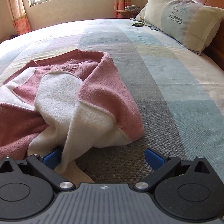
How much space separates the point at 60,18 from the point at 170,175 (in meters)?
2.57

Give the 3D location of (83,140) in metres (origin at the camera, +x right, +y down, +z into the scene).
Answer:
(-0.032, 0.032, 0.141)

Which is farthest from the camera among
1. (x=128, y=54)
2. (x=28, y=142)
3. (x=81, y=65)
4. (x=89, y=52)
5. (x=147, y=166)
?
(x=128, y=54)

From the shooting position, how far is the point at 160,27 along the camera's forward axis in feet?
2.29

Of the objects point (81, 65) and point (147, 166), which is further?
point (81, 65)

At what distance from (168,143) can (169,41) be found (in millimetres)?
628

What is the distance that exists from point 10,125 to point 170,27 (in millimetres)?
857

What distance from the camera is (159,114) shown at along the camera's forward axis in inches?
9.78

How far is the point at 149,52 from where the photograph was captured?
454mm

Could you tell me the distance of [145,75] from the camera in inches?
13.37

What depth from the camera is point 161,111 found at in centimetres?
25.5

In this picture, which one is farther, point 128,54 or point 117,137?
point 128,54

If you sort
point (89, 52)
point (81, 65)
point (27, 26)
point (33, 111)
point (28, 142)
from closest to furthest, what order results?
point (28, 142) → point (33, 111) → point (81, 65) → point (89, 52) → point (27, 26)

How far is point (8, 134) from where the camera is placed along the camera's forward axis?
13.1 cm

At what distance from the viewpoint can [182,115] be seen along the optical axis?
0.25 meters

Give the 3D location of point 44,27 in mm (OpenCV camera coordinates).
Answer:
(-1212, -1608, 1763)

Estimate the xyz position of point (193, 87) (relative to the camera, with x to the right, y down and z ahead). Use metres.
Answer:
(0.236, -0.072, 0.316)

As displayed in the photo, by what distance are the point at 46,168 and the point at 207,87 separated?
44.5 centimetres

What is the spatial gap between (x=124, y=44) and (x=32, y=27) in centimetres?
236.2

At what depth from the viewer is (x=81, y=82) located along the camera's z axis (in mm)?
205

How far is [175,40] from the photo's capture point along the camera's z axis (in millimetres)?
618

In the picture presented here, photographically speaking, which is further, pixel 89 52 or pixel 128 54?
pixel 128 54

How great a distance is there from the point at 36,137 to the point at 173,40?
2.697ft
